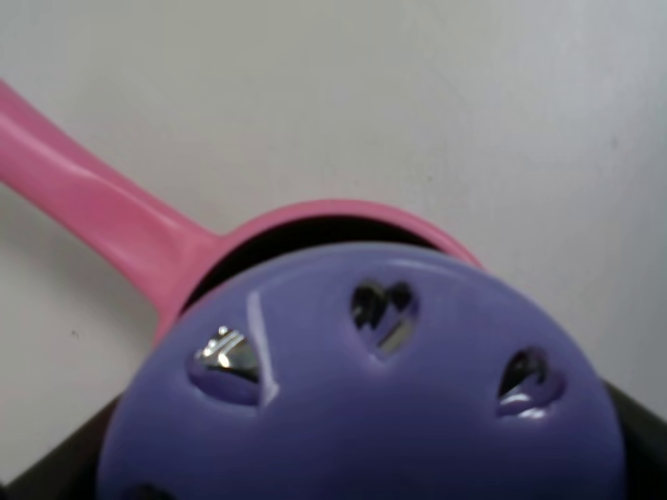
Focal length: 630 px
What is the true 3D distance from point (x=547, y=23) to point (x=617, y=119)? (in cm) Around 3.4 centimeters.
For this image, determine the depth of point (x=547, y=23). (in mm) That's 183 millimeters.
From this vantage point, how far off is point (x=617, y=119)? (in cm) It's 18.2 centimeters away.
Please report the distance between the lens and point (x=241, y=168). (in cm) About 18.0 centimeters from the camera.
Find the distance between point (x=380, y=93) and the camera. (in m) That's 0.181 meters.
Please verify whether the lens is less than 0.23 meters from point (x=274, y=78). yes
